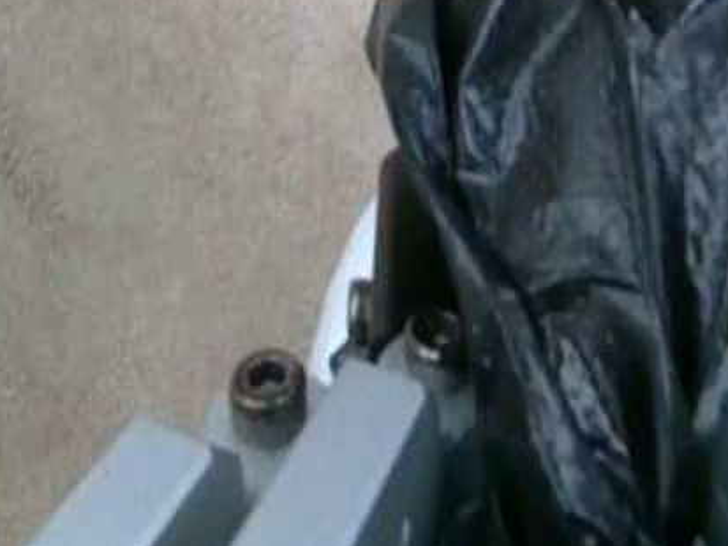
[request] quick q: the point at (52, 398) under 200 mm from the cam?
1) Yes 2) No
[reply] 2) No
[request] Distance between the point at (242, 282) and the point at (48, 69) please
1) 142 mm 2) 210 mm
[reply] 1) 142 mm
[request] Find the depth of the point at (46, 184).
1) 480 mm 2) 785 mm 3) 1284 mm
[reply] 1) 480 mm
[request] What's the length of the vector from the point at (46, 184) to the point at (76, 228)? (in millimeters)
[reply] 25 mm
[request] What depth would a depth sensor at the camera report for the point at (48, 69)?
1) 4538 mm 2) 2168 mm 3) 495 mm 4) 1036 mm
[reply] 3) 495 mm
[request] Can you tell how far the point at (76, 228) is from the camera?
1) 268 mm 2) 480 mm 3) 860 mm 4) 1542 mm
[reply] 2) 480 mm
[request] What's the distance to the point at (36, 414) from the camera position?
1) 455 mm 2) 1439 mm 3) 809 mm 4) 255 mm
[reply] 1) 455 mm
